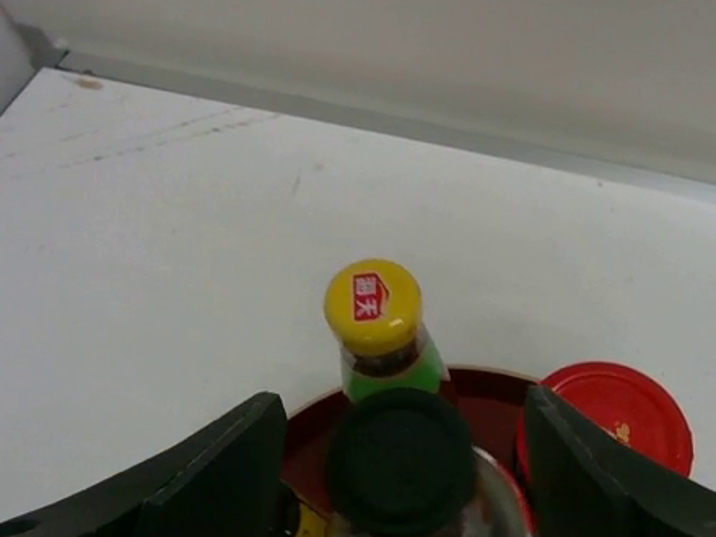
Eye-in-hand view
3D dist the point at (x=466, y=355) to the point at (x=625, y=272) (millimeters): 125
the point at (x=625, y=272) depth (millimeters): 420
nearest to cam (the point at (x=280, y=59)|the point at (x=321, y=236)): point at (x=321, y=236)
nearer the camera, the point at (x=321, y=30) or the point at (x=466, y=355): point at (x=466, y=355)
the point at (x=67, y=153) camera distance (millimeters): 567
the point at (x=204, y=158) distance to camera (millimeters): 539
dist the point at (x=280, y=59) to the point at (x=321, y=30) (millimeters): 58
